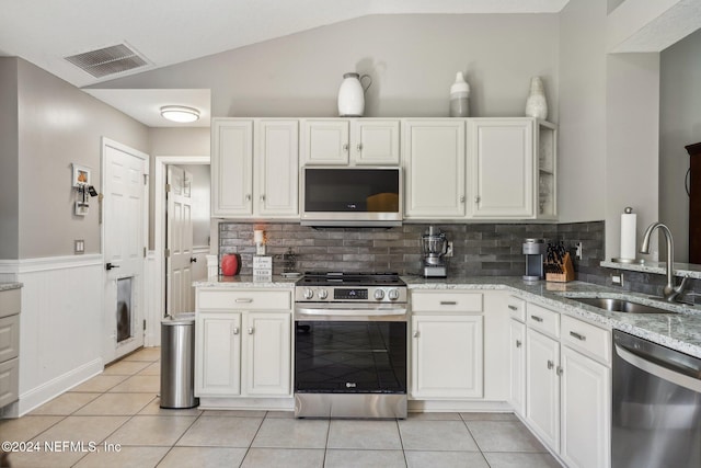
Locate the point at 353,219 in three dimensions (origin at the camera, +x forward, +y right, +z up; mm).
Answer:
(3121, 20, 105)

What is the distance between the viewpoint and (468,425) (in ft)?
9.10

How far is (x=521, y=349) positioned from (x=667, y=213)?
1.60m

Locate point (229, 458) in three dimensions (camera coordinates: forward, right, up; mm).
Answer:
(2332, -669, -1241)

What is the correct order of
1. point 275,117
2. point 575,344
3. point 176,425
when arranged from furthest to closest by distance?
1. point 275,117
2. point 176,425
3. point 575,344

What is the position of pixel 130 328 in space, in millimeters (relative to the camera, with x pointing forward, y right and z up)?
(4359, -2268, -973)

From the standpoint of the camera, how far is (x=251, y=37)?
340 cm

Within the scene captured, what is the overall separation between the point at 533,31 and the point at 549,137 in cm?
92

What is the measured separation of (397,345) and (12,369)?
8.37 ft

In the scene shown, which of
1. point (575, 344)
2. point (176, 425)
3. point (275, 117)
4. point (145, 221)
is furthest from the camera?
point (145, 221)

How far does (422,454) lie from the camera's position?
2.40 m

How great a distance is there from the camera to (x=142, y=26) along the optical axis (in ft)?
9.50

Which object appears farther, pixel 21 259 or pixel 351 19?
pixel 351 19

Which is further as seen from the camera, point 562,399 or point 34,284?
point 34,284

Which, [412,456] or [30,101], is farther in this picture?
[30,101]

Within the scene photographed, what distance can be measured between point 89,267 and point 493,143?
11.4 feet

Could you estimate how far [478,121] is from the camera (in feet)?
10.5

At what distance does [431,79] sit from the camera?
3.50m

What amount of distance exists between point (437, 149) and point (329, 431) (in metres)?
2.11

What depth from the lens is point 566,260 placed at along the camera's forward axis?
3.04 meters

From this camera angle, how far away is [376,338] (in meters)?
2.83

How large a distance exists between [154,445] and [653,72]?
389cm

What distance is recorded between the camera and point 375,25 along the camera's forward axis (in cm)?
351
